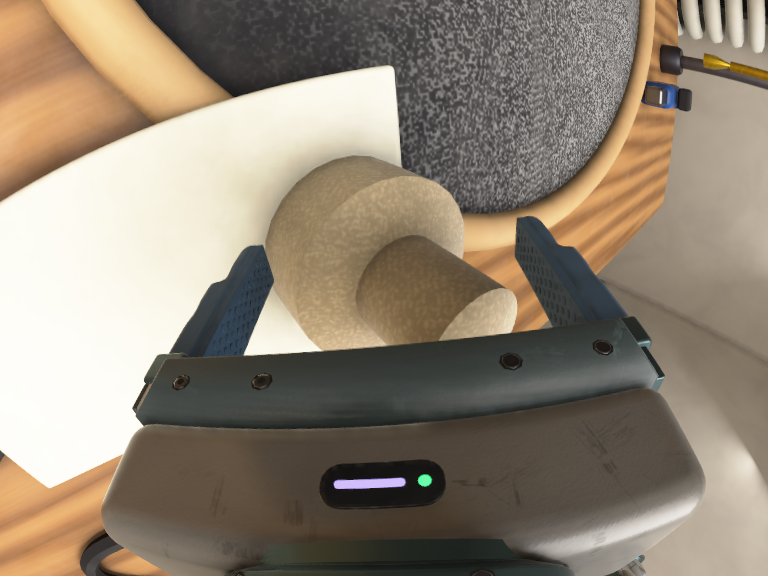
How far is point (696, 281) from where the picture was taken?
194.8 cm

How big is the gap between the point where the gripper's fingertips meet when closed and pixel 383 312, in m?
0.033

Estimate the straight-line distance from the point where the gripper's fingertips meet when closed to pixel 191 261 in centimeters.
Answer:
11.7

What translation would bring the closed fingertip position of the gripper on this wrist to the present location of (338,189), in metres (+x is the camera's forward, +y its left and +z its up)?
(0.024, 0.026, 0.033)

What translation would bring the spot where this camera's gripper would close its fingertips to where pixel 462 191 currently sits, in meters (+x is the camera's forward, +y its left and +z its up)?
(0.195, -0.075, 0.078)

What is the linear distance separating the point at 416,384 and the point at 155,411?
56 millimetres

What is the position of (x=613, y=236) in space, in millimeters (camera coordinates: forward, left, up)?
(754, -529, 119)

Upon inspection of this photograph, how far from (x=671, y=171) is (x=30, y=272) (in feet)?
8.932

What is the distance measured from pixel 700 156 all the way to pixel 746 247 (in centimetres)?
63.7

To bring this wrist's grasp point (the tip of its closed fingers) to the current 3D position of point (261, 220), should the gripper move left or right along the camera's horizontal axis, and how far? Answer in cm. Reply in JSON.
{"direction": "left", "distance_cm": 7.4}

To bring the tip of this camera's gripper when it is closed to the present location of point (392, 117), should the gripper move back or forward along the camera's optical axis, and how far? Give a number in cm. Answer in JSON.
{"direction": "forward", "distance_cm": 6.1}

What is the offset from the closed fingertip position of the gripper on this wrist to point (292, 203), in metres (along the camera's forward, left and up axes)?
(0.039, 0.054, 0.030)

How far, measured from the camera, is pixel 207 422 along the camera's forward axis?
0.066m

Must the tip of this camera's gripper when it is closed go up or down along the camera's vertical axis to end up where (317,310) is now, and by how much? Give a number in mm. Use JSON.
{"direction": "down", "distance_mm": 29}

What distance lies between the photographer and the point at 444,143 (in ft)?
1.048

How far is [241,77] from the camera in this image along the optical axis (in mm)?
196

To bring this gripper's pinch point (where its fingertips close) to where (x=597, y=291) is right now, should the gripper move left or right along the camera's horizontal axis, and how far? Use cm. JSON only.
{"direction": "right", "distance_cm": 6.3}

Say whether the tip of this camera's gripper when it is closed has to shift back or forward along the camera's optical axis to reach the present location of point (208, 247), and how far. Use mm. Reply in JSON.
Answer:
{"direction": "forward", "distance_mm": 35}

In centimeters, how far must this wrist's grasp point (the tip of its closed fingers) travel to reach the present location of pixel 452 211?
7.5

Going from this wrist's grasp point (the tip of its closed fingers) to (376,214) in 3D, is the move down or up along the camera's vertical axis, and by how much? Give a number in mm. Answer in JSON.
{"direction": "up", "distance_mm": 20}
